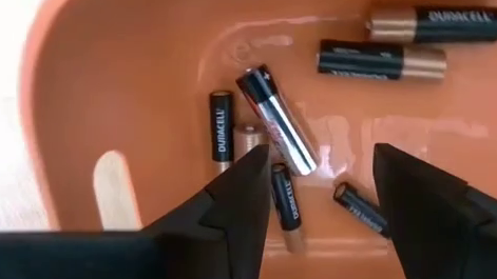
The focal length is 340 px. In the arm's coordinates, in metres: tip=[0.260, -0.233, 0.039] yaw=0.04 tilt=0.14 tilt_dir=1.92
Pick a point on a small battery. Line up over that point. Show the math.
Small battery: pixel (347, 197)
Where the gripper would land: (316, 120)
Offset right in the picture ≈ 0.014 m
Offset up in the picture ≈ -0.034 m
Picture right, in the arm's axes = (cos(yaw), sin(yaw)) = (cos(0.04), sin(0.04)) = (0.999, 0.040)
Picture up, in the arm's axes = (-sin(yaw), cos(yaw)) = (-0.040, 0.999)
Move = offset right × picture right + offset up × picture up = 0.014 × (0.999, 0.040) + (-0.034) × (-0.040, 0.999) = (0.015, -0.033) m
Goal = tip + move = (0.260, -0.233) + (0.015, -0.033) = (0.275, -0.266) m
Distance to move = √(0.015² + (-0.033)²) = 0.036 m
Lined up before moving (within 0.02 m)? 0.036 ≥ 0.02, so no
